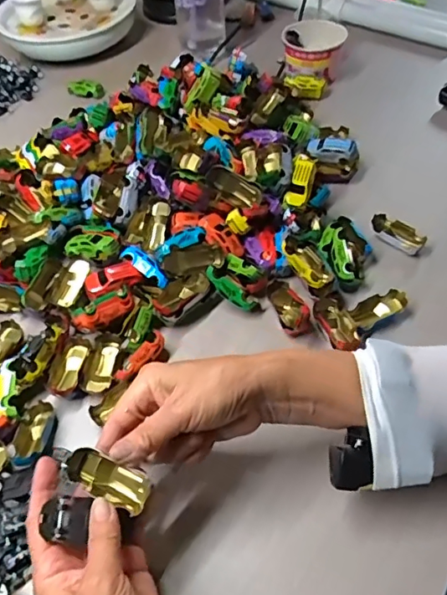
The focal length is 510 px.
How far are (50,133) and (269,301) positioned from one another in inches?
15.69

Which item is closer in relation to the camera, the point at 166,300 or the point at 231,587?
the point at 231,587

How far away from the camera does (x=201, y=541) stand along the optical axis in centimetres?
39.8

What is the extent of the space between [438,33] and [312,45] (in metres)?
0.190

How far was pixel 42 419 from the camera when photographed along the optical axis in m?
0.471

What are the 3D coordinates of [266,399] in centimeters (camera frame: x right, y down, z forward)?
(3.1, 7.5, 36.1)

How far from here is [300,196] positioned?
1.931ft

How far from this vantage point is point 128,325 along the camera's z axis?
0.527 meters

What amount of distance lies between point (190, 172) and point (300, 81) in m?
0.286

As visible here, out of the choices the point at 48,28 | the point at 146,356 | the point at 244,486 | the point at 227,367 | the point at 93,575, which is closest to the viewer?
the point at 93,575

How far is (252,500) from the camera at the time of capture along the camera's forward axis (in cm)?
41.2

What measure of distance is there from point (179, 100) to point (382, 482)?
1.822ft

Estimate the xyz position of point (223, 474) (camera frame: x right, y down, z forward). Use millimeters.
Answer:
(0, 152, 423)

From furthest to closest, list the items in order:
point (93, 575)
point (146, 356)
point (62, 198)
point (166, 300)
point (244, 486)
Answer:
point (62, 198) > point (166, 300) > point (146, 356) > point (244, 486) > point (93, 575)

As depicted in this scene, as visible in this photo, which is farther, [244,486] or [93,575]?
[244,486]

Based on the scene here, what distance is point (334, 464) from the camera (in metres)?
0.374

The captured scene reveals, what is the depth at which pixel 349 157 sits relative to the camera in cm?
63.8

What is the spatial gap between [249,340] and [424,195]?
0.349m

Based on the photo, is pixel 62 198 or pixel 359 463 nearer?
pixel 359 463

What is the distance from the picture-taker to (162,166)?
632 mm

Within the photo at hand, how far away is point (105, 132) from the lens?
69.3 centimetres

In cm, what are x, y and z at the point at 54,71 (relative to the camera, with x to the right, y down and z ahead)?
(-29.3, -38.9, 90.0)

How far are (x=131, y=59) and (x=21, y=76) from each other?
7.86 inches
